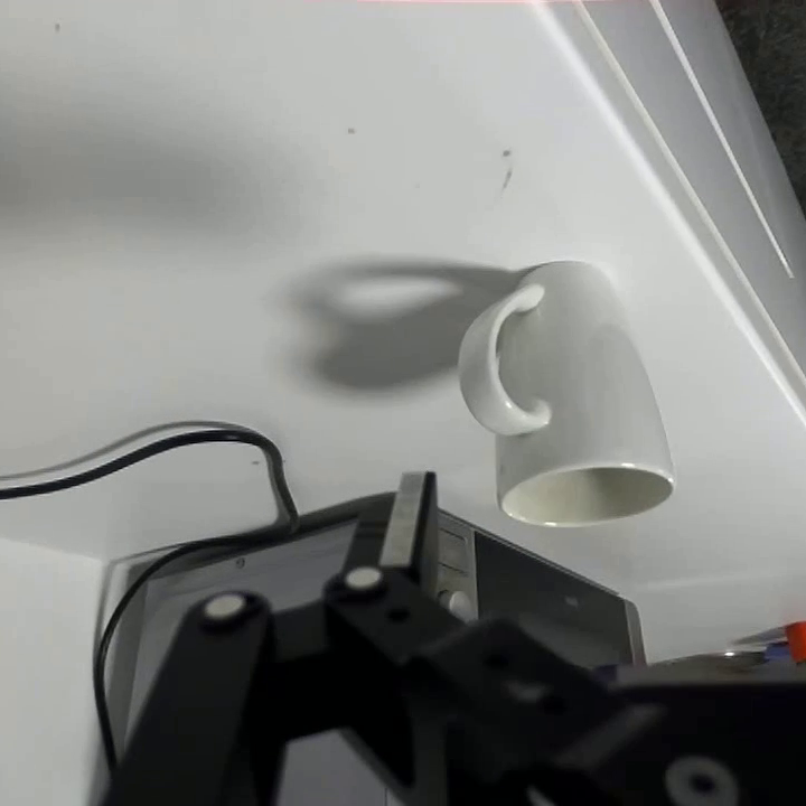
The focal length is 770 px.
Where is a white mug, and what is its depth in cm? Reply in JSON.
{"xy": [558, 393], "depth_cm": 29.3}
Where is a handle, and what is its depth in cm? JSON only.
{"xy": [513, 421], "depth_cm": 27.5}
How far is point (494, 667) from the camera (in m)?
0.090
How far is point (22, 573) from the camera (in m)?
0.607
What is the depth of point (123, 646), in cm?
64.4
